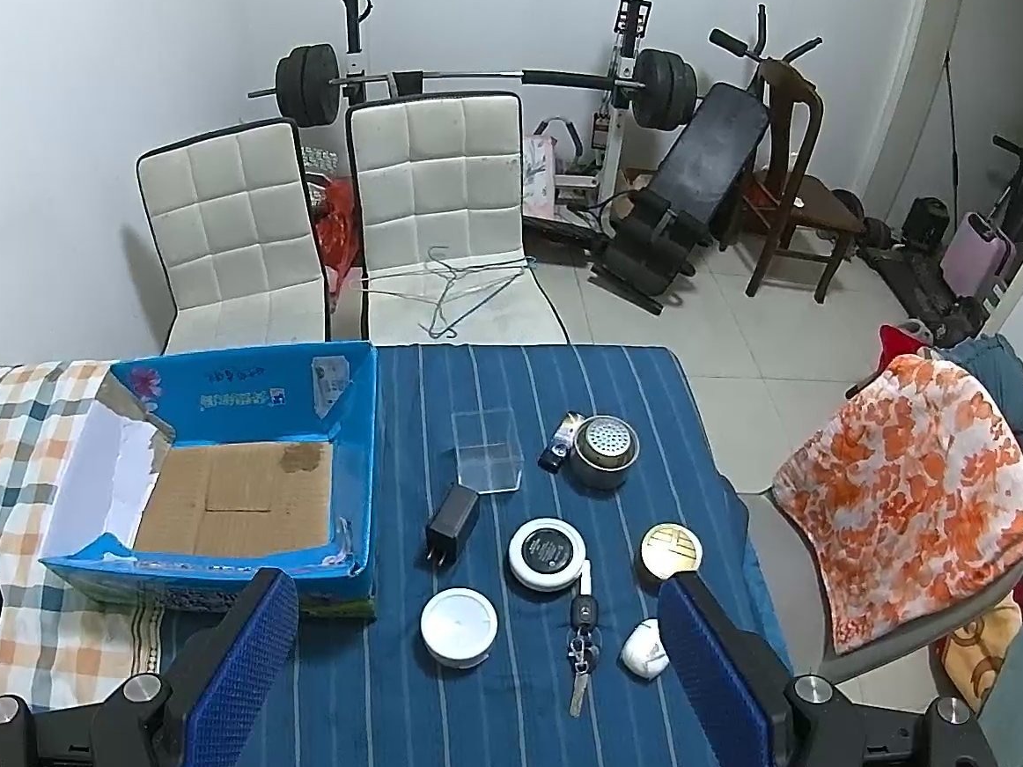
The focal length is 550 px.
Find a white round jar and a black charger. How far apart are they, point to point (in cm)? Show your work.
White round jar: at (457, 627), depth ≈ 45.8 cm
Black charger: at (452, 525), depth ≈ 50.0 cm
Gap across the image ≈ 8.6 cm
Depth gap = 50.0 − 45.8 = 4.2 cm
Straight-line distance = √(gap across the image² + depth gap²) = √(8.6² + 4.2²) = 9.6 cm
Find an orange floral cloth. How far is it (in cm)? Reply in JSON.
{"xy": [921, 485], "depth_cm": 60.0}
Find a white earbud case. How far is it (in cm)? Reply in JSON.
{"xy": [643, 646], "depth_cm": 45.7}
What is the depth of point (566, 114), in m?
2.020
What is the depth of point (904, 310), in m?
2.027
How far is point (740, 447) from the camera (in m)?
1.527
